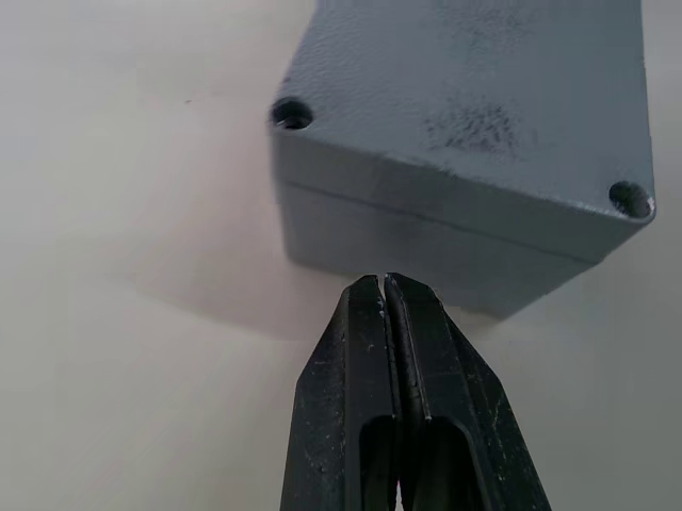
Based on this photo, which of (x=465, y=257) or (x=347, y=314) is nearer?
(x=347, y=314)

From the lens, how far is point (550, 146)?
81mm

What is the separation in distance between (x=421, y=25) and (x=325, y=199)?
46mm

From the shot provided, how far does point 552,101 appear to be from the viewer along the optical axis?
88 mm

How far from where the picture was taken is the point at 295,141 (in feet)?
0.258

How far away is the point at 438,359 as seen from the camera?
0.064 metres

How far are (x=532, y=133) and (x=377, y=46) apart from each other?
0.038 metres

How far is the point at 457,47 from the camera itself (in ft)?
0.308

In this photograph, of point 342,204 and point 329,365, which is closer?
point 329,365

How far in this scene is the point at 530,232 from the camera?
0.283ft

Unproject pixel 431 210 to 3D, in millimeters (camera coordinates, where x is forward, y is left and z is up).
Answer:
(88, -19, 9)

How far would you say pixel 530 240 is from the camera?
0.088 meters

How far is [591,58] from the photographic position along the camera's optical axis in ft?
0.302

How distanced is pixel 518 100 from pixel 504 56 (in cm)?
1.4

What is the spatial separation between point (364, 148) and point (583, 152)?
0.145 feet

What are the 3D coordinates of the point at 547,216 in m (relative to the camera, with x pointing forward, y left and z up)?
(0.081, -0.040, 0.007)

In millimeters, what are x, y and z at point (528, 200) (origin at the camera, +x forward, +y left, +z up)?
(77, -34, 10)

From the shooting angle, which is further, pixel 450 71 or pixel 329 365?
pixel 450 71

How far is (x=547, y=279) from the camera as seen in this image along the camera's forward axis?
9.9 centimetres
